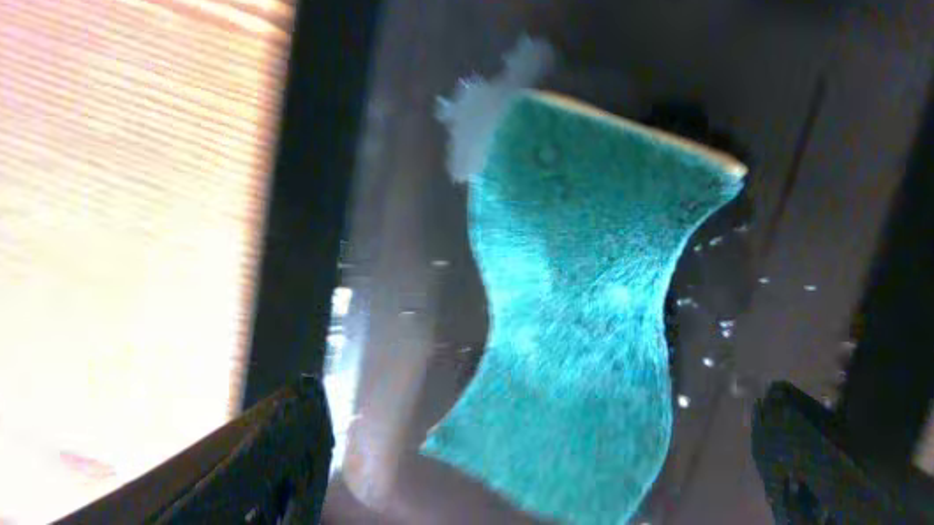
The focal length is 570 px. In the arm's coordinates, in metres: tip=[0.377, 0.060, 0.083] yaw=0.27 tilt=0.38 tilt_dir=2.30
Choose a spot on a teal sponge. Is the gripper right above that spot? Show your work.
Teal sponge: at (575, 296)
Going straight down, the gripper lands at: (579, 305)
Gap right in the picture ≈ -0.001 m
Gap up in the picture ≈ 0.002 m
Picture right, in the arm's axes = (cos(yaw), sin(yaw)) = (cos(0.27), sin(0.27)) = (0.964, 0.267)
Picture up, in the arm's axes = (-sin(yaw), cos(yaw)) = (-0.267, 0.964)
Move = gap right · picture right + gap up · picture up = -0.001 · (0.964, 0.267) + 0.002 · (-0.267, 0.964) = (-0.001, 0.002) m
Target = tip + move = (0.377, 0.060) + (-0.001, 0.002) = (0.376, 0.062) m
Length of the move = √((-0.001)² + 0.002²) = 0.002 m
Lined up (within 0.02 m)? 0.002 < 0.02, so yes
